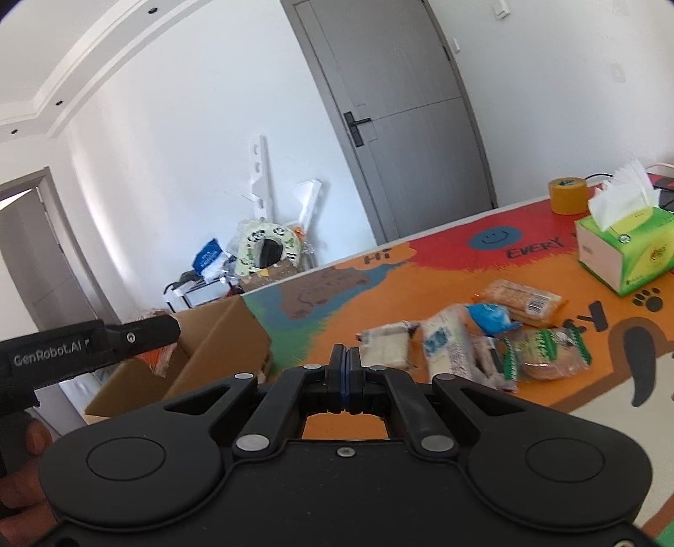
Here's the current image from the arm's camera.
Given the surface at (279, 231) and the surface at (160, 477), return the one closer to the camera. Answer: The surface at (160, 477).
What is the direct line distance between the surface at (371, 319) and the surface at (279, 231)? No need to be exact. Answer: 141 cm.
What's farther from the viewpoint: the surface at (371, 319) or the surface at (174, 58)? Answer: The surface at (174, 58).
From the camera, how far is the surface at (151, 309)? No need to be exact. Answer: 241 cm.
Answer this for the image: the surface at (411, 410) closer to the camera than the surface at (306, 155)? Write 1 for yes and 0 for no. Answer: 1
Work out how far the surface at (411, 410) is from the surface at (151, 309). No need to be exact. Answer: 293 cm.
